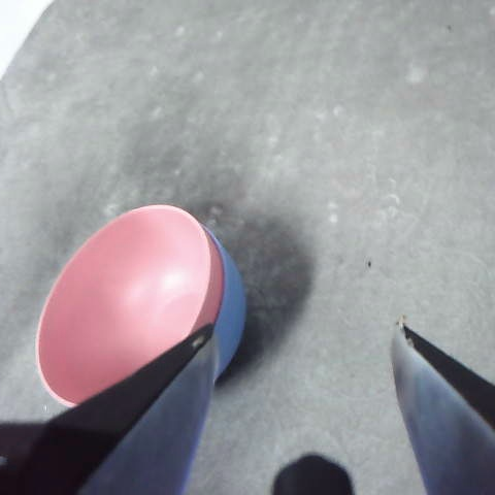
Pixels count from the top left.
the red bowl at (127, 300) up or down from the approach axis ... down
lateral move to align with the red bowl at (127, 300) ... left: 15 centimeters
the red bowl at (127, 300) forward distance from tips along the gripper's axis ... 23 centimeters
